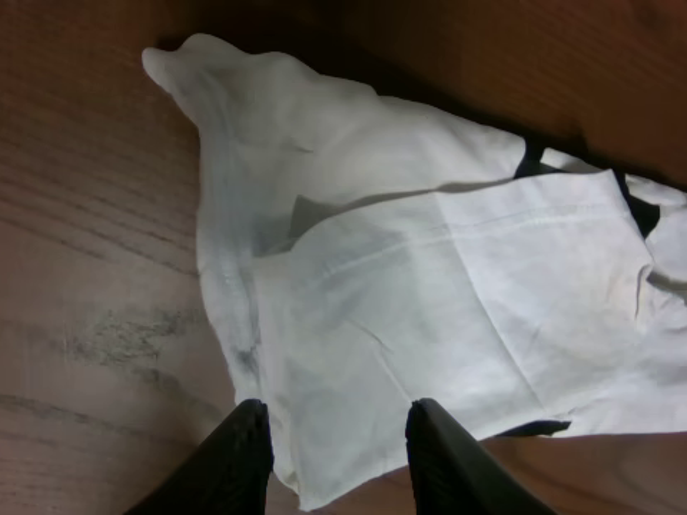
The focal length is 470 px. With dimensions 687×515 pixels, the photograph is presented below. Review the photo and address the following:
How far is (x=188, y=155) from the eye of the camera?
0.614 feet

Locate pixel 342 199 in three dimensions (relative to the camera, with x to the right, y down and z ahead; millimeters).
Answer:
(0, -24, 192)

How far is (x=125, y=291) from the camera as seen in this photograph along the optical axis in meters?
0.20

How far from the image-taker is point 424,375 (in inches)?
8.65

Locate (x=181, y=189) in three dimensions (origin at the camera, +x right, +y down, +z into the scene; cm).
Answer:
(-6.7, -2.8, 19.0)

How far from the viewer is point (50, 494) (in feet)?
0.69

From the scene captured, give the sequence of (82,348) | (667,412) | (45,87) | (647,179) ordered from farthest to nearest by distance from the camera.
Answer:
(667,412), (647,179), (82,348), (45,87)

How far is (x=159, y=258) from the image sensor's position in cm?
19.5

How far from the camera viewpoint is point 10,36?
16.2 cm

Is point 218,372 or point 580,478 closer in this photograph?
point 218,372

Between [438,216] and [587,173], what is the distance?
0.08 meters

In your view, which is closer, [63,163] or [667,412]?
[63,163]

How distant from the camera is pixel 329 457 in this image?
0.21 metres

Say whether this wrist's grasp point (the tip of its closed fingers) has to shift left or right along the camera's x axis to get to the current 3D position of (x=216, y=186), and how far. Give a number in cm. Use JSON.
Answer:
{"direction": "left", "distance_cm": 4.8}

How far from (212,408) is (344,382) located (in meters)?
0.07

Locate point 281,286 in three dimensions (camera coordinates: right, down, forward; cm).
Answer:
(-2.6, 1.2, 19.4)

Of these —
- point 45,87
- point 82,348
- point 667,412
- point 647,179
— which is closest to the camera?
point 45,87

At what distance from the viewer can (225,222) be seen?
18.5 centimetres

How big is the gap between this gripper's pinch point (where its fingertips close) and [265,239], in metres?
0.11

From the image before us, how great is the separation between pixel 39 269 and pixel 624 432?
0.32m

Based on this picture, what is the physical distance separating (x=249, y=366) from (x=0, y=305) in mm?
103

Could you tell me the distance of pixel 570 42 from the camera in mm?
216

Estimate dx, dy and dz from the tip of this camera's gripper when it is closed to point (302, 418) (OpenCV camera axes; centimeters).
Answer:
(-1.6, 3.7, 11.0)

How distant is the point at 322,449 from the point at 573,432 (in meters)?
0.15

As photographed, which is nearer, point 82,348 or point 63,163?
point 63,163

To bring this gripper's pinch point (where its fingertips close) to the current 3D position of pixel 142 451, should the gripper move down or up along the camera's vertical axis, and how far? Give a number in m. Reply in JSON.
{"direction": "down", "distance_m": 0.057}

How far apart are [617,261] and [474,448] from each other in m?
0.20
